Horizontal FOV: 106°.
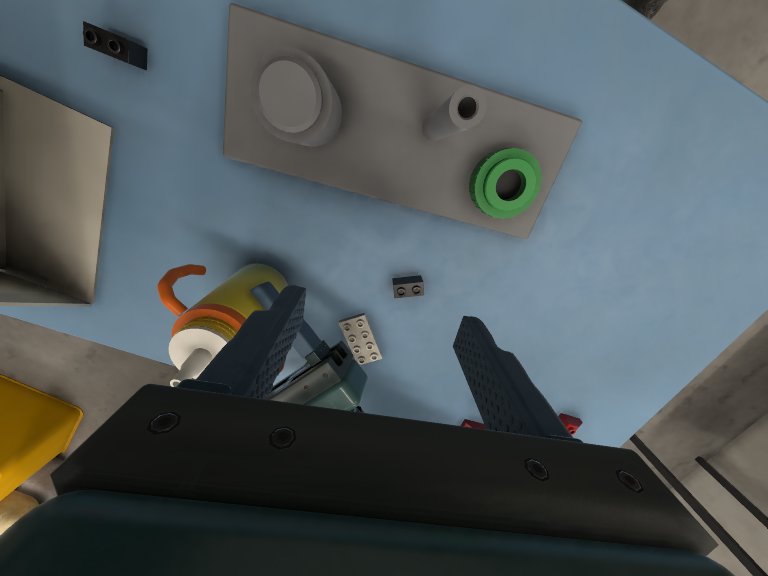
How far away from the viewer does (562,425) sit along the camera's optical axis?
90 millimetres

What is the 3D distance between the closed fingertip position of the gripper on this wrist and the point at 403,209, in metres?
0.167

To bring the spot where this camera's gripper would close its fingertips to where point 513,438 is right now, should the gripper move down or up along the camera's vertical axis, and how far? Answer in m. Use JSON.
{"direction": "down", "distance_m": 0.018}

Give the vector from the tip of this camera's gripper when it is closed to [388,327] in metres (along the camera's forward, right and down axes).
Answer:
(0.191, 0.006, 0.031)

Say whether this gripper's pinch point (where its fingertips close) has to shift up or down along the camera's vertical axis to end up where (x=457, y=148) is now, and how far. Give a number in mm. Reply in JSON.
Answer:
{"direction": "up", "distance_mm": 140}

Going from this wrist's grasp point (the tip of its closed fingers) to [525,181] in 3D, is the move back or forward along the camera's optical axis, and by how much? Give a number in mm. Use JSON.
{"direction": "forward", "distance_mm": 98}

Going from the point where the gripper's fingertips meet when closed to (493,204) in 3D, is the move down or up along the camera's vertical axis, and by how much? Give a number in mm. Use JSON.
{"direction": "up", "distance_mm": 89}

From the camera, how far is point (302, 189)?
0.280 metres

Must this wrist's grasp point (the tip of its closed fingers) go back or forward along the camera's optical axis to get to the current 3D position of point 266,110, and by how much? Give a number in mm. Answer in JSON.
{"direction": "forward", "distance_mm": 37}

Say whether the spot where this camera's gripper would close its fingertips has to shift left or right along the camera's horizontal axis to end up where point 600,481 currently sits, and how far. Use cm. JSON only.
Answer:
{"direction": "right", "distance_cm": 4.4}

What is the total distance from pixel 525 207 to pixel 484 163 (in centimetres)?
5.6

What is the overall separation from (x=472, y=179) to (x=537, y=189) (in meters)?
0.057

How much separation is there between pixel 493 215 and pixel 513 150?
5.4cm

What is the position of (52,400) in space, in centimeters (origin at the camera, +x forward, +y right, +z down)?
(133.5, -152.0, 51.6)

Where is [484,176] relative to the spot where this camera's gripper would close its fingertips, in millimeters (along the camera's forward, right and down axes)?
(100, 87, -112)

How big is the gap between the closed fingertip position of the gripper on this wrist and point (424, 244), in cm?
16.9

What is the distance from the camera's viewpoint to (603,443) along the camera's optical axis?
1.405ft

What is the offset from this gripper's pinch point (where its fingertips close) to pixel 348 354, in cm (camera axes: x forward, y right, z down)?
(12.4, -3.3, 4.7)

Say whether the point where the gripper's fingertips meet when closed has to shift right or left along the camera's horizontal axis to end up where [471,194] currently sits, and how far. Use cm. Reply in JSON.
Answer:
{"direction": "right", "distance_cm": 8.1}

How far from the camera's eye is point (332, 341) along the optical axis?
34.9 cm
